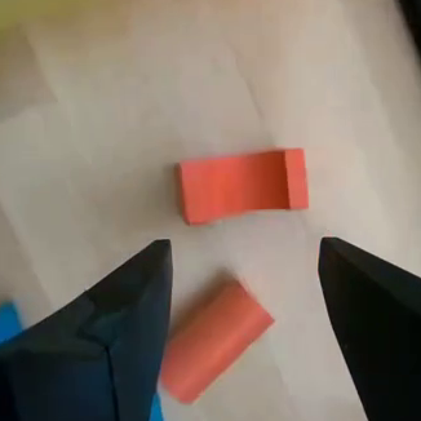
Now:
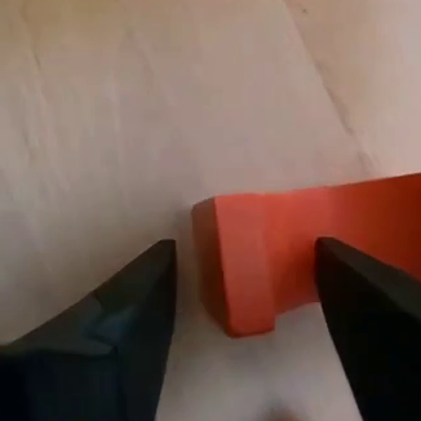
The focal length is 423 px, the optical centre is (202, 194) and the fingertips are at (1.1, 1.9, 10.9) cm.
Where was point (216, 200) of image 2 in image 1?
[181, 165]
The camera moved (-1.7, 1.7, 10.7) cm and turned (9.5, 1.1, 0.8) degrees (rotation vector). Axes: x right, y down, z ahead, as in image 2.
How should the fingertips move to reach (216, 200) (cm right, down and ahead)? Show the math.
Match in image 1: (181, 165)
Lens distortion: small
Corrected for the turn = (181, 165) rotated by (-9.5, -1.1, -0.8) degrees = (173, 236)
Disparity in x = 173 - 216 = -43 px
Pixels from centre = 173 - 202 = -29 px
Depth = (focal length * move right - pixels from centre * move ahead) / disparity = (423 * (-1.7) - (-29) * 10.7) / (-43) = (-719.1 - (-310.3)) / (-43) = -408.8 / (-43) = 9.5 cm
Right of the camera = (x - centre x) * depth / focal length = (216 - 202) * 9.5 / 423 = 0.3 cm
Down from the camera = (y - centre y) * depth / focal length = (200 - 194) * 9.5 / 423 = 0.1 cm
From the fingertips = (right, down, depth) - fingertips = (0.3, 0.1, 9.5) - (1.1, 1.9, 10.9) = (-0.8, -1.8, -1.4) cm
Is that point where the fingertips would close? no
